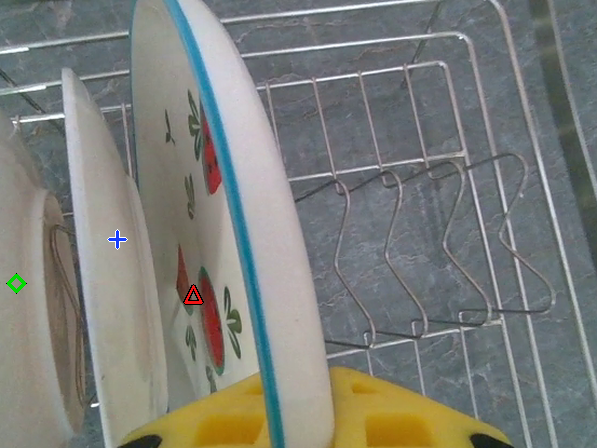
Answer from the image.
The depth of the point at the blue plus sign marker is 12.2 centimeters.
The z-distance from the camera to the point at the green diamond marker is 12.8 centimeters.
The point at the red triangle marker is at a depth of 17.8 centimeters.
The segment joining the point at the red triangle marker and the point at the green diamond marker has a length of 6.6 centimeters.
